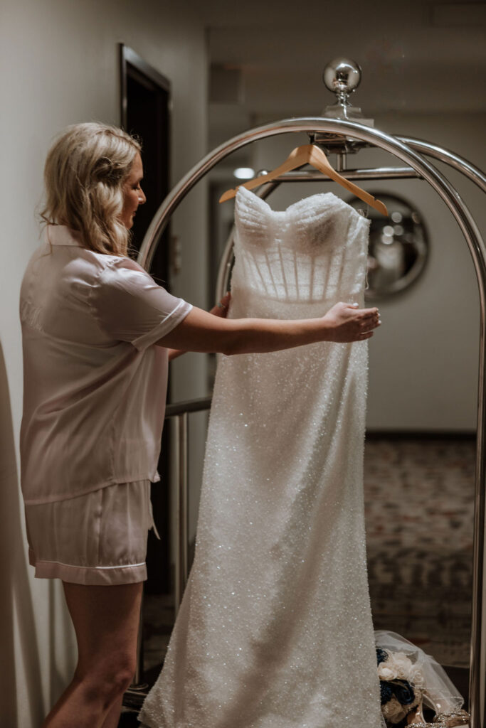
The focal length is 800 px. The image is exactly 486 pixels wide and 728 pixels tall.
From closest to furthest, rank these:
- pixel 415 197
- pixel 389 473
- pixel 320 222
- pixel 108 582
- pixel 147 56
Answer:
pixel 108 582
pixel 320 222
pixel 147 56
pixel 389 473
pixel 415 197

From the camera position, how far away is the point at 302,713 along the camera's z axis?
180cm

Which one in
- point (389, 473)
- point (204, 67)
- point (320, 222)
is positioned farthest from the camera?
point (389, 473)

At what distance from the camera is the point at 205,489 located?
192 centimetres

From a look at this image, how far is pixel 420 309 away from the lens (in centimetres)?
726

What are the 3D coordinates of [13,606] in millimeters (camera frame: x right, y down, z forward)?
(-520, 550, 1812)

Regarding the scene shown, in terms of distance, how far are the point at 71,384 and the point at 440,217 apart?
634 cm

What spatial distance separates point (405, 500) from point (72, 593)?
4003 mm

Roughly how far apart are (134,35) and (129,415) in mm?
1767

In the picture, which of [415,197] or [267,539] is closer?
[267,539]

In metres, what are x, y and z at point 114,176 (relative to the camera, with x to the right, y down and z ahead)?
(-0.24, -0.36, 1.52)

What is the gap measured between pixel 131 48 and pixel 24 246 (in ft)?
3.85

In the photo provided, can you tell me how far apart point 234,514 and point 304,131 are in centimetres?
90

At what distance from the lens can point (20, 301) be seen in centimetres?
154

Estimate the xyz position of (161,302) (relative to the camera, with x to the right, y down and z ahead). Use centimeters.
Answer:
(-15, -11, 147)

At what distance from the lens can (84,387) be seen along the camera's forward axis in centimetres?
150

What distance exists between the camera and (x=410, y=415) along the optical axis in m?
7.26

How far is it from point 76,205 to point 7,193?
38 centimetres

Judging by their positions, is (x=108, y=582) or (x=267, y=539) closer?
(x=108, y=582)

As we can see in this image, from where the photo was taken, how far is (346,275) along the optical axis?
1.81 m

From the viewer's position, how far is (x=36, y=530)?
153 centimetres

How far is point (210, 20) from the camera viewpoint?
417 cm

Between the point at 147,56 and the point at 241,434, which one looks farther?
the point at 147,56
